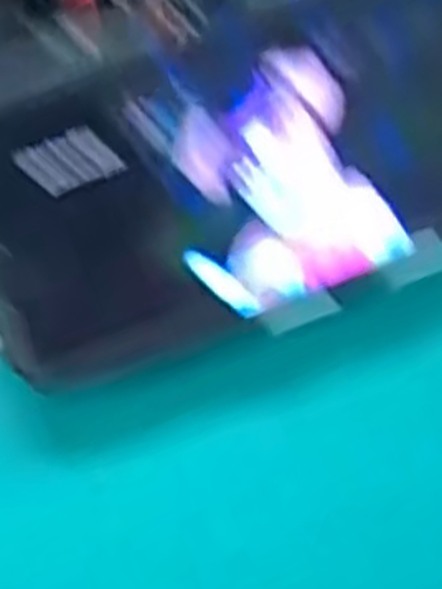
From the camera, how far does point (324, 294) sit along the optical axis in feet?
0.962

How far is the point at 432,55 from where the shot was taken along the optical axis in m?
0.295

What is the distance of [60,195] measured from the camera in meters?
0.274

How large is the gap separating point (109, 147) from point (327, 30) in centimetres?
6.6

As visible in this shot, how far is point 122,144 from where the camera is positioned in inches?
10.87

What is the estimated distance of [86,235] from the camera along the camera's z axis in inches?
10.91

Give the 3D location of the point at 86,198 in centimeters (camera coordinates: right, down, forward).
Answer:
(-3.6, -2.5, 27.6)

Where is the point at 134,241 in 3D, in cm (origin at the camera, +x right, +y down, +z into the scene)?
(-2.4, -1.4, 28.0)

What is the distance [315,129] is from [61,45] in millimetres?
72

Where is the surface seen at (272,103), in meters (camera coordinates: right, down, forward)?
(0.014, -0.050, 0.283)

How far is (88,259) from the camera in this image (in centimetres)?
27.8

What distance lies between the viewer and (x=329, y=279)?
0.969 ft

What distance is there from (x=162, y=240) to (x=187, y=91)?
0.039m

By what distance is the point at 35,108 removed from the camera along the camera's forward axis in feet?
0.890

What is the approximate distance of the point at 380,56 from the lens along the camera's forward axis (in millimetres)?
290

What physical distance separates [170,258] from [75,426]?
60mm

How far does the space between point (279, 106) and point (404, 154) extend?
0.132 ft

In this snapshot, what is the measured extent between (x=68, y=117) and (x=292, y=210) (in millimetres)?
66
